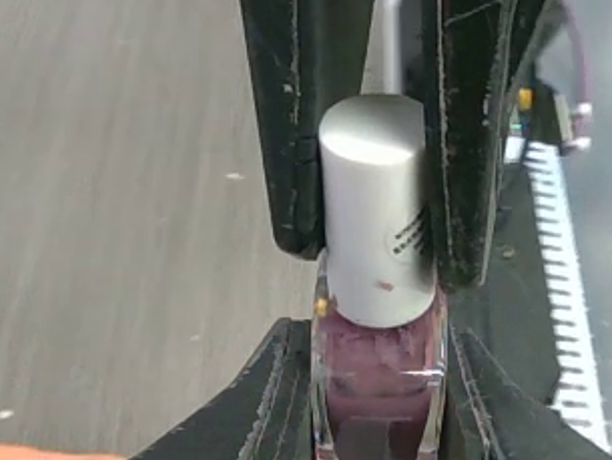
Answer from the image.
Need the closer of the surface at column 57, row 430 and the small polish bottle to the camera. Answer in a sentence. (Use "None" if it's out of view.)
The small polish bottle is in front.
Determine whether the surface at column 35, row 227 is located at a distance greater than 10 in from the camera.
Yes
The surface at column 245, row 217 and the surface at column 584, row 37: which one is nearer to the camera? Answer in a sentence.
It's the surface at column 245, row 217.
